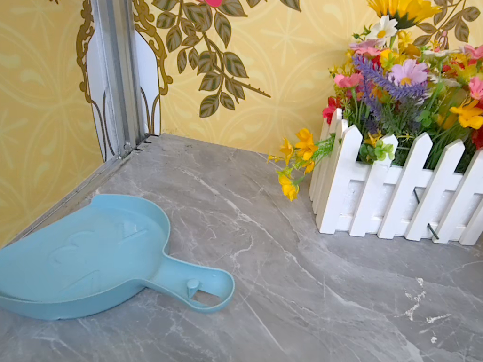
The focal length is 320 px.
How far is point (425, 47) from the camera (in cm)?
43.5
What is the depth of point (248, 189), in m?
0.417
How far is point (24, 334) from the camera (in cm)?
21.9
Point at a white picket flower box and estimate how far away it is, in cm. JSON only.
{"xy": [381, 200], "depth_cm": 34.9}
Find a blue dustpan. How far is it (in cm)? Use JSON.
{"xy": [65, 274], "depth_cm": 26.1}
